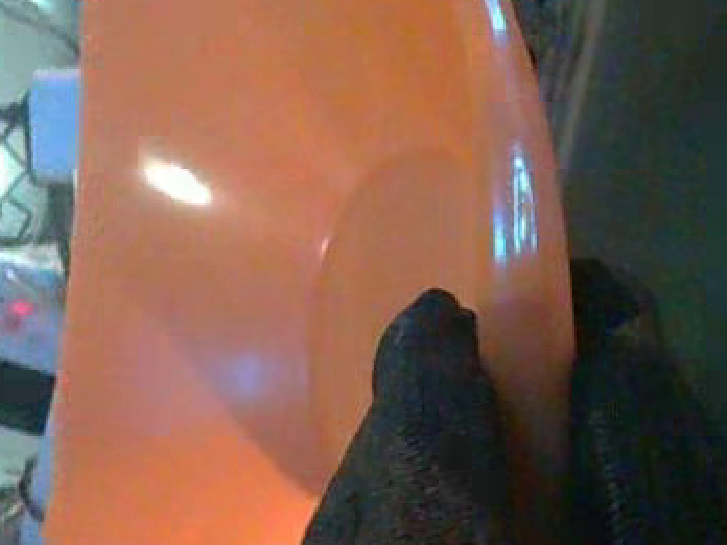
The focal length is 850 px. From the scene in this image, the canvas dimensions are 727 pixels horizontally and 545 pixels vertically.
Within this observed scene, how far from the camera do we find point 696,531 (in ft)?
0.194

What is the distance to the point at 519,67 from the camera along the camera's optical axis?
84mm

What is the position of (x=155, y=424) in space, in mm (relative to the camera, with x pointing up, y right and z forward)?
(-40, -54, 226)

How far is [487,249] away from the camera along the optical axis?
8.1 centimetres

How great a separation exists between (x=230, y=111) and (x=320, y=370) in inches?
2.53

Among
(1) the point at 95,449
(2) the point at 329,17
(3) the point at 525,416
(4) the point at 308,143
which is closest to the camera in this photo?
(3) the point at 525,416

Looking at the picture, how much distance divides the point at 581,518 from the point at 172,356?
173mm

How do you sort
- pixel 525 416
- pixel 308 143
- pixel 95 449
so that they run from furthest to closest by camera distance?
pixel 95 449 > pixel 308 143 > pixel 525 416

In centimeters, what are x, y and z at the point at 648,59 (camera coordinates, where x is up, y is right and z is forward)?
(11.7, 15.7, 45.3)

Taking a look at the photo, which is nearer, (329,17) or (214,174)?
(329,17)

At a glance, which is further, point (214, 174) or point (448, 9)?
point (214, 174)

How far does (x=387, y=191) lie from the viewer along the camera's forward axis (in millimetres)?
175

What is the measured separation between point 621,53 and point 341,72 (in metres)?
0.330

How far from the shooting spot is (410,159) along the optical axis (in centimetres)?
16.4

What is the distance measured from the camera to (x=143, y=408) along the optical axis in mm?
228

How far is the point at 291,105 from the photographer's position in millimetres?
189

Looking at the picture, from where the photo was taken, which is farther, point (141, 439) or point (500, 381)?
point (141, 439)

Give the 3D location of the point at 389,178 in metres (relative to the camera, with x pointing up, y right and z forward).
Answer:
(0.019, 0.005, 0.173)

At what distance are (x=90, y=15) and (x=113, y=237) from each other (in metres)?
0.057

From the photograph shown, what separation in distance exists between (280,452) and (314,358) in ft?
0.083

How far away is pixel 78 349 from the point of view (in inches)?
9.09

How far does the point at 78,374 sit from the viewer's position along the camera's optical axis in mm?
231

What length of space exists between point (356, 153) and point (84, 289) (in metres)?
0.091
